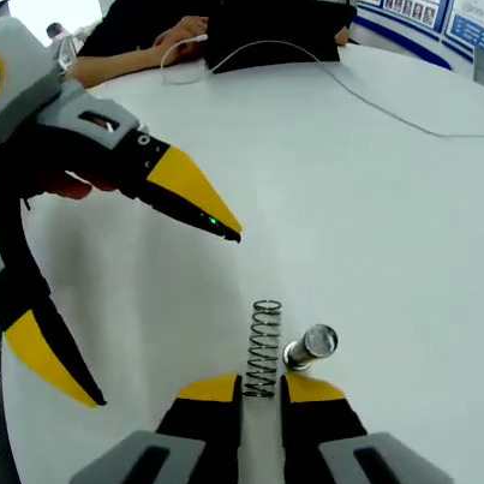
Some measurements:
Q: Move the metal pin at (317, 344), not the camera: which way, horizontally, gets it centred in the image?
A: left
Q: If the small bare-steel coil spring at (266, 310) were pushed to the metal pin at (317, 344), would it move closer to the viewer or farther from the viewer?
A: closer
